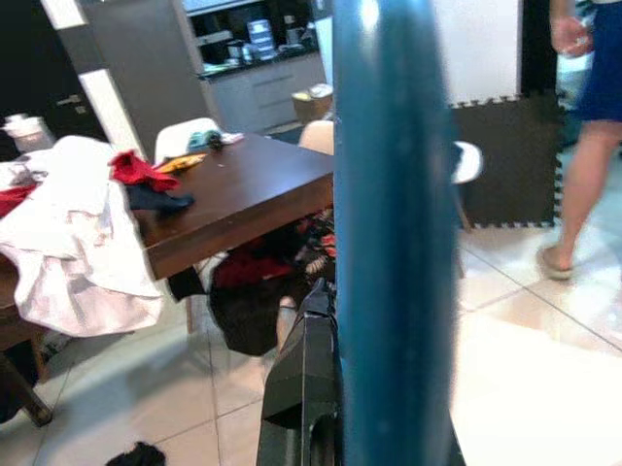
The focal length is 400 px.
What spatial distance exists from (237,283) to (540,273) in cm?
102.1

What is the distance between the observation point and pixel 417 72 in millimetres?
66

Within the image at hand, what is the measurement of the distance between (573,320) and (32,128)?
1570 millimetres

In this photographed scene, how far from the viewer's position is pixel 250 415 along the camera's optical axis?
1.11 m

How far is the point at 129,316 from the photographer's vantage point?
2.316 ft

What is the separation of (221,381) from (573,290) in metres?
1.15

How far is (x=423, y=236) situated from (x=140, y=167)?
865mm

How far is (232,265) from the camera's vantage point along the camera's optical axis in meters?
1.06

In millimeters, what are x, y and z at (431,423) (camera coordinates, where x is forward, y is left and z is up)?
(69, -20, -33)

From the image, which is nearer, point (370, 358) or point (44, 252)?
point (370, 358)

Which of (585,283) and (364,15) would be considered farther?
(585,283)

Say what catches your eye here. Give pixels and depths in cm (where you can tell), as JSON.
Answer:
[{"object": "white cloth", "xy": [78, 233], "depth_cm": 66.3}, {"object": "dark wooden table", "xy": [243, 194]}, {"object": "hanger", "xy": [395, 243]}]

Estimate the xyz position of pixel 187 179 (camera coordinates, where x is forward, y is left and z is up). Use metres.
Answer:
(1.025, 0.329, 0.137)

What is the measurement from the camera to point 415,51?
0.07 metres

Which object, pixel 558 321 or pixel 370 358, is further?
pixel 558 321

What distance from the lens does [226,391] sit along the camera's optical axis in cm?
120.2

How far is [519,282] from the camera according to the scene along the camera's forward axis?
133.1 centimetres

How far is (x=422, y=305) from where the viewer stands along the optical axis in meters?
0.07
